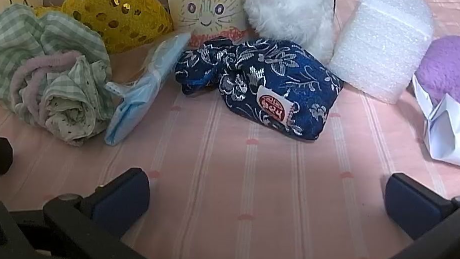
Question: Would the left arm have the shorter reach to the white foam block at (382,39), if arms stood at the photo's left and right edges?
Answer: No

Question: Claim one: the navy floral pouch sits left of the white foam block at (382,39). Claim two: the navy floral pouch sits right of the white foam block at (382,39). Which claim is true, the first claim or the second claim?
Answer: The first claim

